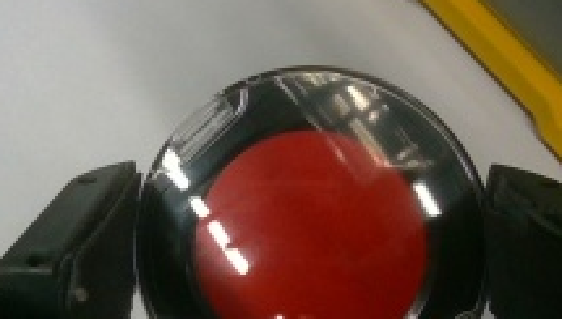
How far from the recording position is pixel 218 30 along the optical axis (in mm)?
277

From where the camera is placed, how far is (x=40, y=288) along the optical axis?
6.5cm

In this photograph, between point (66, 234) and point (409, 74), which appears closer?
point (66, 234)

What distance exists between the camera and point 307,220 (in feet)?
0.282

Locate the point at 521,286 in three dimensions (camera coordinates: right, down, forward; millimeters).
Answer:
(35, 19, 84)

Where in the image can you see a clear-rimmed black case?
(314,247)

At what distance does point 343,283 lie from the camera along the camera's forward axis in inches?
3.36

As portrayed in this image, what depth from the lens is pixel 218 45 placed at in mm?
275

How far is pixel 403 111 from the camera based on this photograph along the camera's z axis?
0.088m

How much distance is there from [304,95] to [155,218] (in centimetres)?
3.1

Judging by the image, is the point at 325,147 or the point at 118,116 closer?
the point at 325,147

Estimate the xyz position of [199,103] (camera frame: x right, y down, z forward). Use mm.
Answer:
(-38, -26, 265)

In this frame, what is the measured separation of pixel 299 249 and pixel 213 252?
0.52 inches

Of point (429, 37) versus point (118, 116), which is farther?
point (429, 37)

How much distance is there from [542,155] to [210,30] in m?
0.167

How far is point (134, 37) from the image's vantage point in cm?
27.3

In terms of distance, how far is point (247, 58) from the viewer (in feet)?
0.897

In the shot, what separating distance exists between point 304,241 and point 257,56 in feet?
0.652
